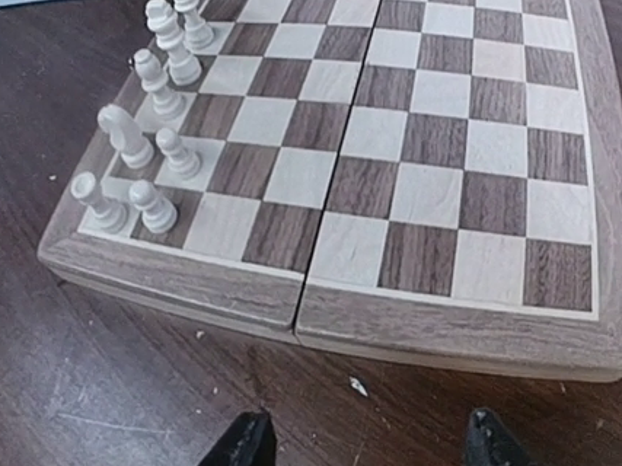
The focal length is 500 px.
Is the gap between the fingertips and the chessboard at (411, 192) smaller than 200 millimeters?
yes

